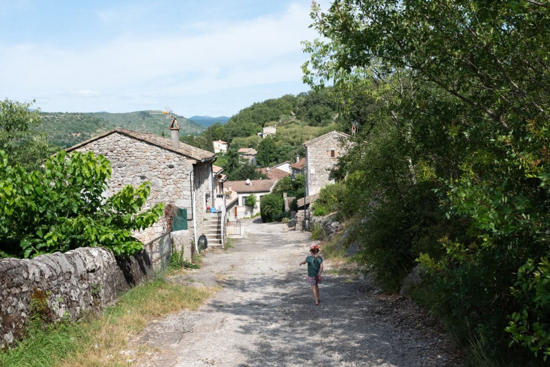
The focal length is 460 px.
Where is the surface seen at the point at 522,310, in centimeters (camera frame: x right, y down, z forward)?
(244, 125, 450)

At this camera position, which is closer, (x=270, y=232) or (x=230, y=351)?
(x=230, y=351)

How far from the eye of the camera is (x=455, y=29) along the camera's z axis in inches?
258

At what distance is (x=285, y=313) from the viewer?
9.35m

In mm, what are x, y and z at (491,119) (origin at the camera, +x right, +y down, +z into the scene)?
(3331, -978, 7023)

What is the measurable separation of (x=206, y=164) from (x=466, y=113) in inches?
674

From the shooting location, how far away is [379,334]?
7660 mm

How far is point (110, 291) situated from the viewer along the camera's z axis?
29.8ft

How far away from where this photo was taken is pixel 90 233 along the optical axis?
9.02m

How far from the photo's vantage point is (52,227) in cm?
880

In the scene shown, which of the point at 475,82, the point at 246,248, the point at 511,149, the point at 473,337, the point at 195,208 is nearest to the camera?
the point at 511,149

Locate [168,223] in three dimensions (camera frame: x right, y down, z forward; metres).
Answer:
(-4.34, 1.62, 18.67)

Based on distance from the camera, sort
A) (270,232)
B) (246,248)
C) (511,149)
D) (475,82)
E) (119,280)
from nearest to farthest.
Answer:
1. (511,149)
2. (475,82)
3. (119,280)
4. (246,248)
5. (270,232)

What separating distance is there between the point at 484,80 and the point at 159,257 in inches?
391

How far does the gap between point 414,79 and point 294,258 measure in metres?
12.5

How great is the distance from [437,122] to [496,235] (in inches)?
119

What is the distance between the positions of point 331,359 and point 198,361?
6.18 ft

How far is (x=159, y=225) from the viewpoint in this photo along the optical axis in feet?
61.8

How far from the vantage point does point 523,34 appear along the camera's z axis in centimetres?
626

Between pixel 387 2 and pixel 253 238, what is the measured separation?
24.6m

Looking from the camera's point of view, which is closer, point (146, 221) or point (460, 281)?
point (460, 281)

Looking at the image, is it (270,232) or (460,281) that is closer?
(460,281)

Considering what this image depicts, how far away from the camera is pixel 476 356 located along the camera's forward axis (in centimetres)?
555
